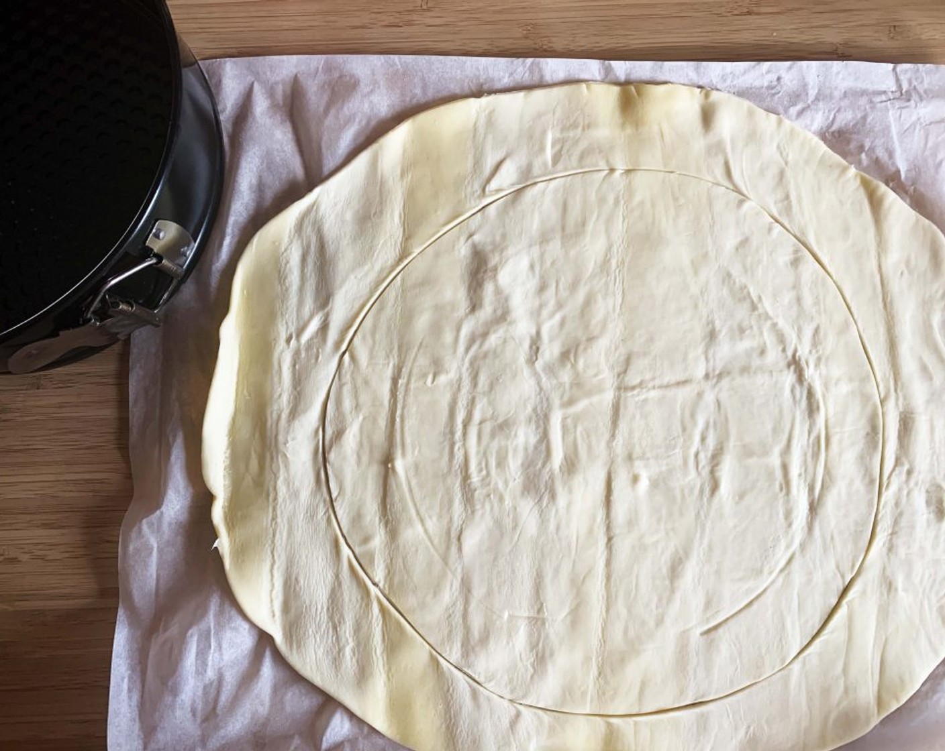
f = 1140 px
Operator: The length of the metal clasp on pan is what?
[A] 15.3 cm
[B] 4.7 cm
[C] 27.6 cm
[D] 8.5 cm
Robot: D
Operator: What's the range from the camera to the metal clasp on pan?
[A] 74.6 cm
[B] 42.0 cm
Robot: B
